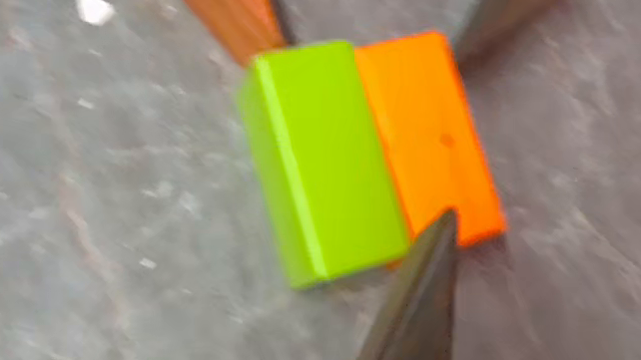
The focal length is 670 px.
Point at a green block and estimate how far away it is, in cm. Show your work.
Position in the image: (306, 105)
Endpoints: (289, 48), (352, 272)
Size in pixels = √((352 - 289)² + (272 - 48)²) = 233 px
Real size ≈ 6.0 cm
Depth = focal length · real size / size in pixels = 670 · 6.0 / 233 = 17.3 cm
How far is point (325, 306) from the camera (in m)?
0.210
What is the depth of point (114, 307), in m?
0.190
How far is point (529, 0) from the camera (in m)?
0.216
